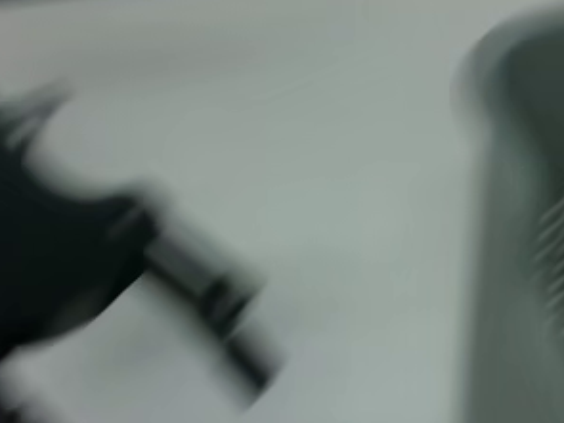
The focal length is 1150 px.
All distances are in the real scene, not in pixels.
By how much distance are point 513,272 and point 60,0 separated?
1.475 feet

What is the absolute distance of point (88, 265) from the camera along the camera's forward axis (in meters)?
0.366

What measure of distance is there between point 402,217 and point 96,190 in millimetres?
156

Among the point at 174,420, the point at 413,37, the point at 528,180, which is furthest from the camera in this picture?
the point at 413,37

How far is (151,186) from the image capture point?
23.32 inches

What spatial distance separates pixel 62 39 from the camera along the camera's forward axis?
0.687 meters

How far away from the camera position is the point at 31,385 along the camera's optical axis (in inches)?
19.75

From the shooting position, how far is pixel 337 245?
1.834ft

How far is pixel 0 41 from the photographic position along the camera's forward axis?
0.687 meters

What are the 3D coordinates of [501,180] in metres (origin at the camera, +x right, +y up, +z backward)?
(0.065, 0.009, -0.342)

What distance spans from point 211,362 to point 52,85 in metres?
0.224

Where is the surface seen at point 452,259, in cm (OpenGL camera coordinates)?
(8.1, -2.3, -55.1)

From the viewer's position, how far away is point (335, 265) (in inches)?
21.63

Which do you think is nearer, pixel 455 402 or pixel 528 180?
pixel 528 180

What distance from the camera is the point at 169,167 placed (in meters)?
0.603

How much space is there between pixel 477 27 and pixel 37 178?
0.383 metres

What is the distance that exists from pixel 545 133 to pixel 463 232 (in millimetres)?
157

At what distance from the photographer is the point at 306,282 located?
542 mm

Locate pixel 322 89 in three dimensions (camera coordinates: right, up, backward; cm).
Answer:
(2.2, 6.8, -64.8)

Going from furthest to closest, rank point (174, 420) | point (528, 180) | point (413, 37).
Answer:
point (413, 37), point (174, 420), point (528, 180)

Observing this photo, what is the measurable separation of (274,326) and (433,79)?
201mm
